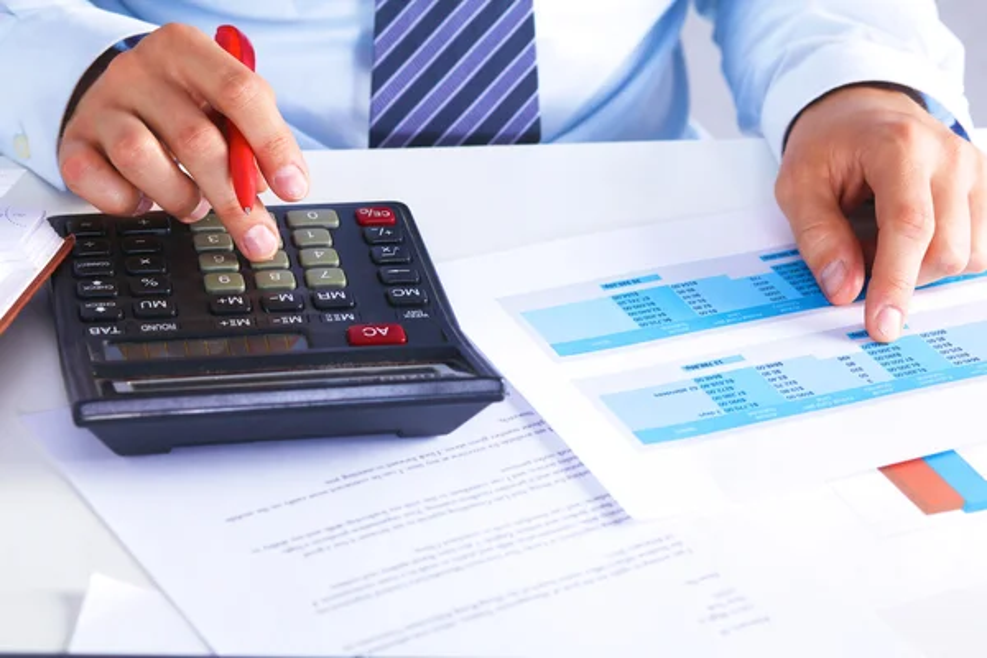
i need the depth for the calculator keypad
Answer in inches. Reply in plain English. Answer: Somewhere near 27.5in.
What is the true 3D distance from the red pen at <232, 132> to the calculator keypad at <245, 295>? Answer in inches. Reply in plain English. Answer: 2.9in or so.
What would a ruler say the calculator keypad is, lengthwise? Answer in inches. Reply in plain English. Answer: That's around 5.3in.
